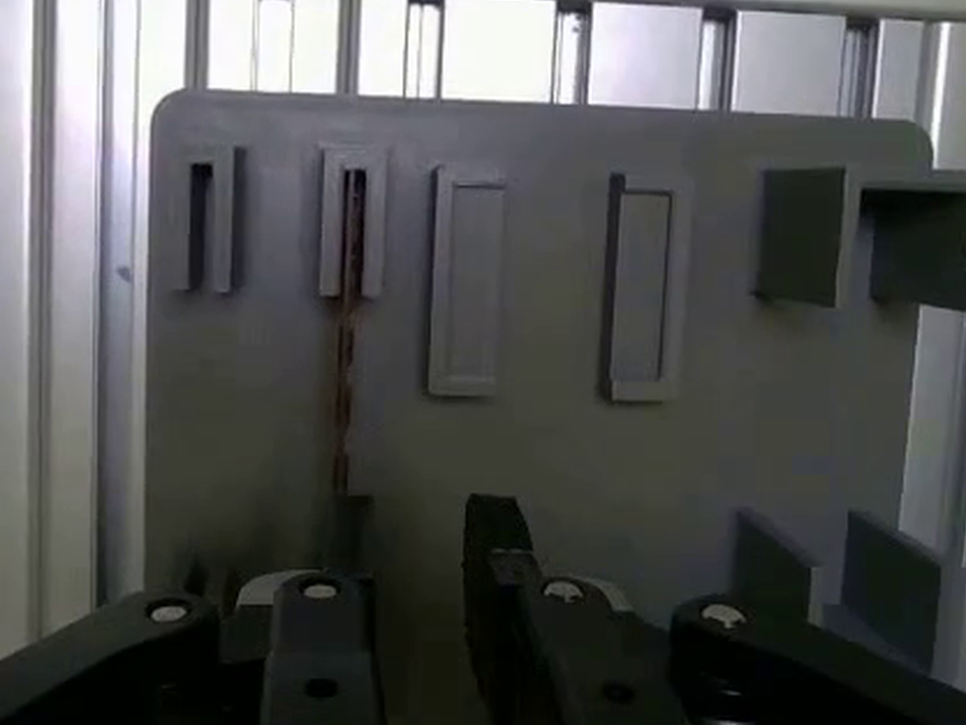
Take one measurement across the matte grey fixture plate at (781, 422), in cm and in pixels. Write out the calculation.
Physical span ≈ 20.4 cm
Opposite edges: (148, 419), (901, 444)
Span in the image = sqrt((901 - 148)^2 + (444 - 419)^2) = 753 px
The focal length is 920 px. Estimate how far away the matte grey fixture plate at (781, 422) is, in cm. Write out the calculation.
Depth = focal length * physical span / span in the image = 920 * 20.4 / 753 = 24.9 cm
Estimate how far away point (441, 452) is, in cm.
24.2
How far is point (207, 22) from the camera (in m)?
0.238
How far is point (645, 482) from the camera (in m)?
0.245
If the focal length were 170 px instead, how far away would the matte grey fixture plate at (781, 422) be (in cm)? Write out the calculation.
Depth = focal length * physical span / span in the image = 170 * 20.4 / 753 = 4.6 cm
